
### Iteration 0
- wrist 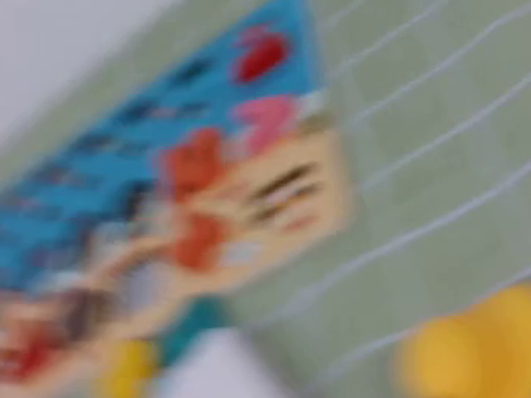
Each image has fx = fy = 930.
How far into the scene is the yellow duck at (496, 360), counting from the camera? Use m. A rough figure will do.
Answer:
~0.29 m

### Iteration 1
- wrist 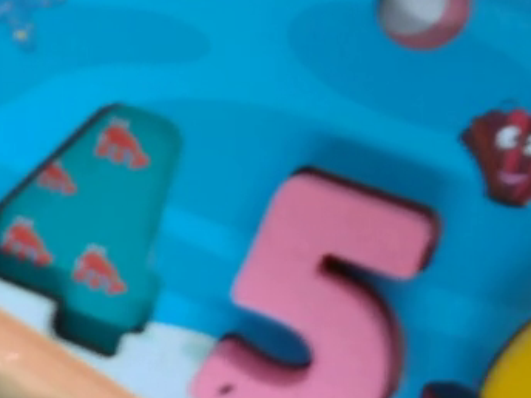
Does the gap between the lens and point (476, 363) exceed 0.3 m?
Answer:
No
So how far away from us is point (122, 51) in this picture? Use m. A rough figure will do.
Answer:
~0.14 m
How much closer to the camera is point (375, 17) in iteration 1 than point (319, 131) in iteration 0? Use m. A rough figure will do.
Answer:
0.30 m
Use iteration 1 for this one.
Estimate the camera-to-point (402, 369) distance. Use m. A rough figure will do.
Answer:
~0.14 m
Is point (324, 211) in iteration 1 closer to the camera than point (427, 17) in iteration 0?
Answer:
Yes
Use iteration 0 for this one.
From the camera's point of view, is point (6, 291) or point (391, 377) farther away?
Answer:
Point (6, 291)
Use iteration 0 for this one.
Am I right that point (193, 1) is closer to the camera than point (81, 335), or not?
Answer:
No
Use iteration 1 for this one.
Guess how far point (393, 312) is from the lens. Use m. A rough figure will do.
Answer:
~0.13 m
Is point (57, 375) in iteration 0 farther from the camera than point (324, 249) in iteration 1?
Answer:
Yes
